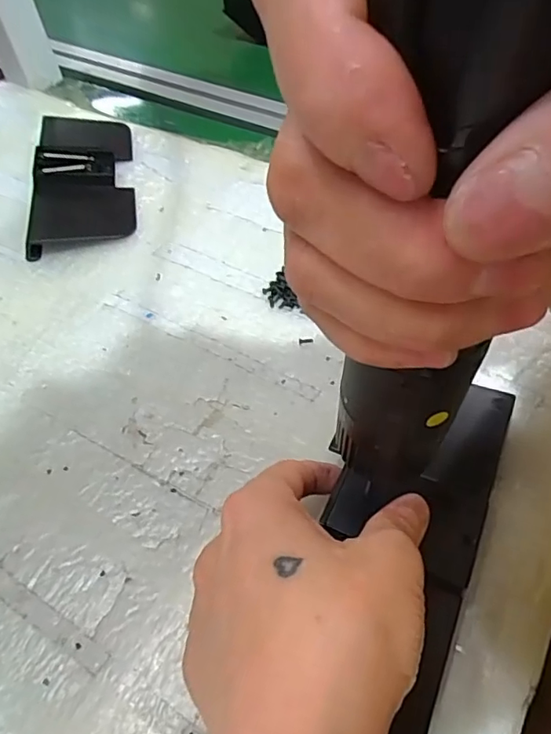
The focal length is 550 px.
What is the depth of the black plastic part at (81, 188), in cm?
41.5
